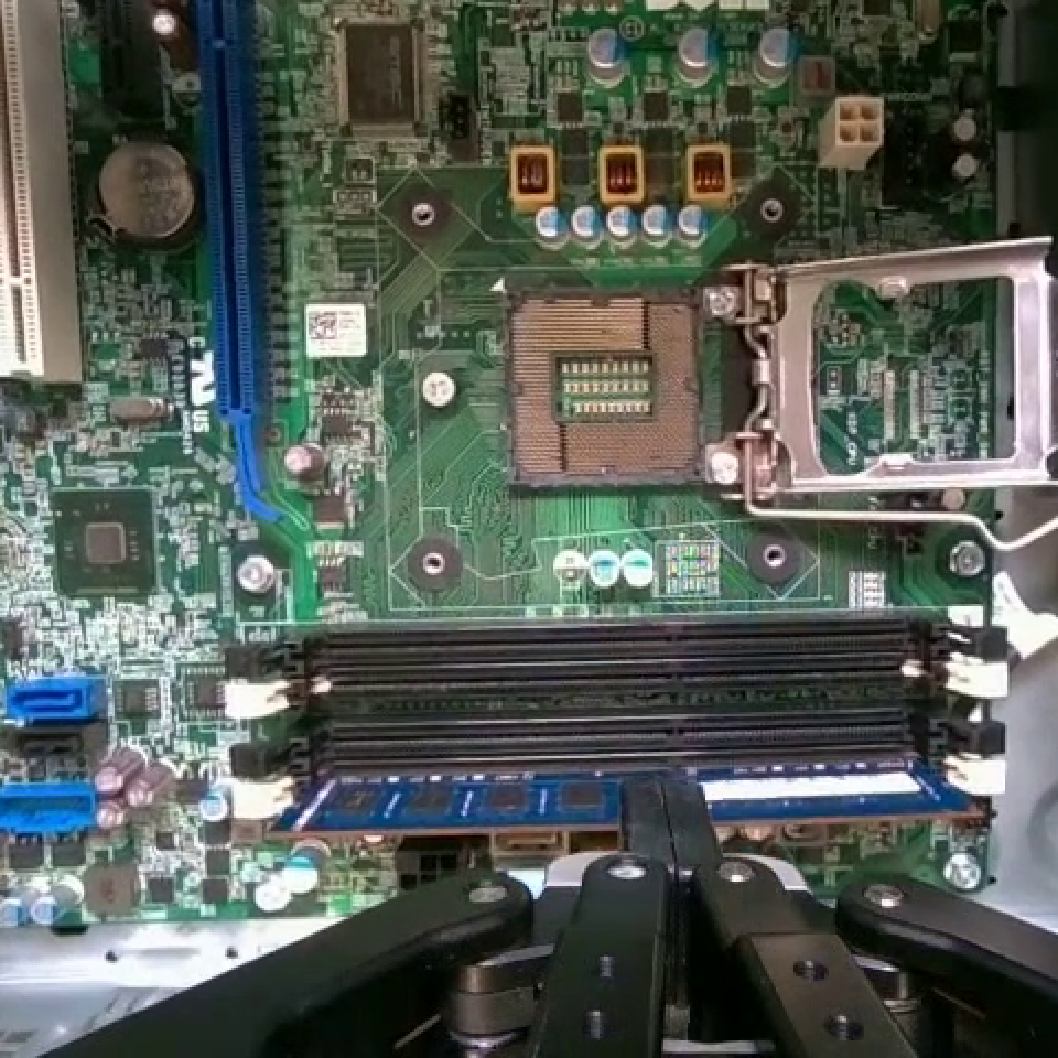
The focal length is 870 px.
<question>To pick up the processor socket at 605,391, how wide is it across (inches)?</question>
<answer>Roughly 1.6 in</answer>
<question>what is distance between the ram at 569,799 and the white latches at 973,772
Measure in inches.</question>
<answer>Roughly 3.3 in</answer>
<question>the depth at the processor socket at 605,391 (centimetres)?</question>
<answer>Roughly 18.9 cm</answer>
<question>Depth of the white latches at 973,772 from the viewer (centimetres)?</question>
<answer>Roughly 18.0 cm</answer>
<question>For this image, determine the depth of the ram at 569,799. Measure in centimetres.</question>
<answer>Roughly 18.0 cm</answer>
